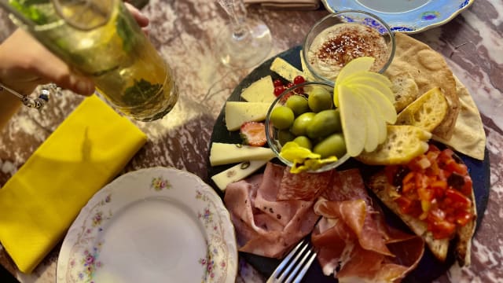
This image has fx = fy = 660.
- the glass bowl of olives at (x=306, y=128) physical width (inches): 3.4
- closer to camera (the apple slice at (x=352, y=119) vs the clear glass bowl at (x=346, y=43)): apple slice
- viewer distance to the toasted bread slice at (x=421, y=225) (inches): 24.5
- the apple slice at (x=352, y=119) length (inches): 2.5
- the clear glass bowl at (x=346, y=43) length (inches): 3.9
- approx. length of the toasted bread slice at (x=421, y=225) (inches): 4.6
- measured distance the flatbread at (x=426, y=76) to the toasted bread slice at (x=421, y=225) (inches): 6.1
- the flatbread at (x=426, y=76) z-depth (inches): 26.6
